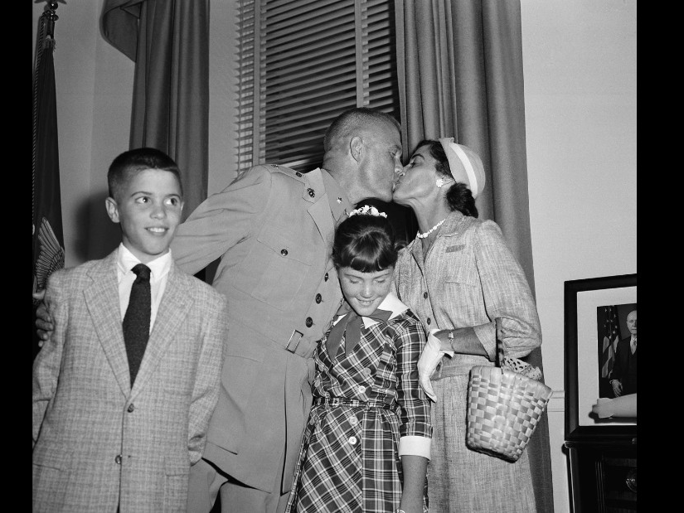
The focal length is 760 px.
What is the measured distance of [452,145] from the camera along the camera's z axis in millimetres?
2347

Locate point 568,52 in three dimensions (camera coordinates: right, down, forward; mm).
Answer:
(741, -668, 2501)

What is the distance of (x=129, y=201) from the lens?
5.77ft

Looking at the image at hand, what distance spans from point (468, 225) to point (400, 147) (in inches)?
14.4

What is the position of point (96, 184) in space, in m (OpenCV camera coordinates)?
(-0.71, -0.21, 2.20)

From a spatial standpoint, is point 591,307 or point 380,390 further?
point 591,307

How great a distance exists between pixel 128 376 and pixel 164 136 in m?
1.17

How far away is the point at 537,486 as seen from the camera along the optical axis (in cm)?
251

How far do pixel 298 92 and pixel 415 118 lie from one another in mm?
450

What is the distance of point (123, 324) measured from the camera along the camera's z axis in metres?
1.75

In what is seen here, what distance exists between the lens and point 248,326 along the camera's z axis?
2074 mm

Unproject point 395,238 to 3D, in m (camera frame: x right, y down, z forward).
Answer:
(0.16, -0.05, 2.25)

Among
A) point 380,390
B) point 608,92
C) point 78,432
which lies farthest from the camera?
point 608,92

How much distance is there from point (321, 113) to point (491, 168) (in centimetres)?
68

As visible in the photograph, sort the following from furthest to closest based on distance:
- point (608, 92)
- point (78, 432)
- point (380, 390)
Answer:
point (608, 92) > point (380, 390) > point (78, 432)

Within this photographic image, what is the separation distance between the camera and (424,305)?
2.24m

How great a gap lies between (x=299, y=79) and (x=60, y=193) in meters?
1.04

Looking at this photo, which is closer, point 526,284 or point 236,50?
point 526,284

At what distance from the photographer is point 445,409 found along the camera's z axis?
2.11 metres

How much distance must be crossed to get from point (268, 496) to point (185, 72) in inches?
59.3

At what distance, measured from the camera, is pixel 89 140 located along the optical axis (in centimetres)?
226

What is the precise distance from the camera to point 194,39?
8.71ft

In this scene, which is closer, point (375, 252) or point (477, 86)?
point (375, 252)
